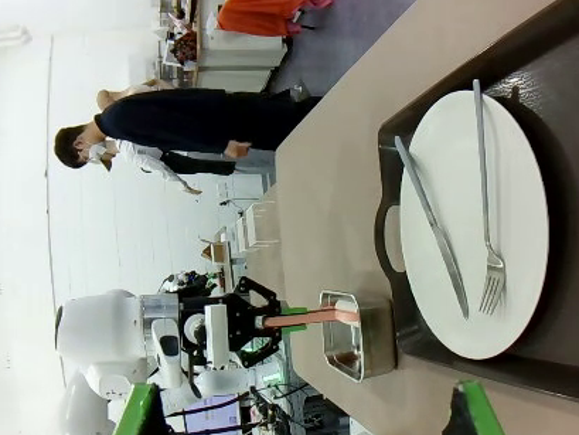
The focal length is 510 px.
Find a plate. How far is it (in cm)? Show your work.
Position in the image: (443, 146)
Opposite edges: (474, 112), (474, 359)
Apparent span = 359 - 112 = 247 px
True span ≈ 23.8 cm
Distance from the camera = focal length · true span / apparent span = 510 · 23.8 / 247 = 49.1 cm
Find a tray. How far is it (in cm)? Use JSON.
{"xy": [552, 71], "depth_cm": 36.7}
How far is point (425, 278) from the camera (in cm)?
57.6
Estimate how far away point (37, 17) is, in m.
3.526
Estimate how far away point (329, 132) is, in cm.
92.0
